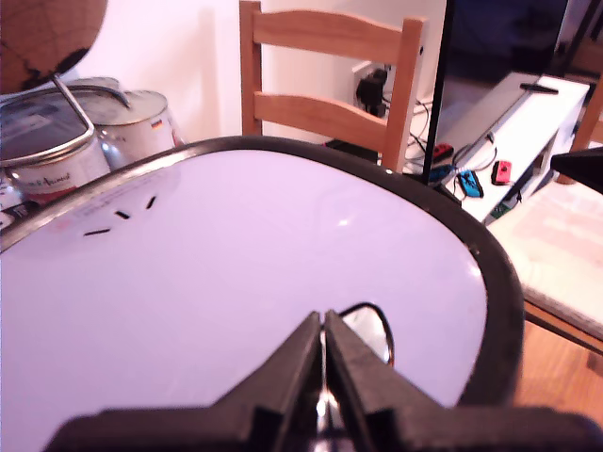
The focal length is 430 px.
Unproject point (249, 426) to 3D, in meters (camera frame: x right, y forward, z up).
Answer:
(-0.007, 0.055, -0.026)

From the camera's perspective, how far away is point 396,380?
0.088m

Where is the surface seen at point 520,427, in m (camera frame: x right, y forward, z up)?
(0.027, 0.053, -0.025)

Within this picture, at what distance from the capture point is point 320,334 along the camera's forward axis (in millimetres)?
115

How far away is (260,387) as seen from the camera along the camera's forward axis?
3.42 inches

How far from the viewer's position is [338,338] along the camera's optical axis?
0.110 metres

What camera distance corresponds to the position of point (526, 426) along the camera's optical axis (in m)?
0.053

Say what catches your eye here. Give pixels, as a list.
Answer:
- rounded metal button [376, 329]

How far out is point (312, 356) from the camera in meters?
0.103

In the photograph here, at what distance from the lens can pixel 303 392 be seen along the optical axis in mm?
93

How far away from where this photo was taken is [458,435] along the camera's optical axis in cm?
5.3
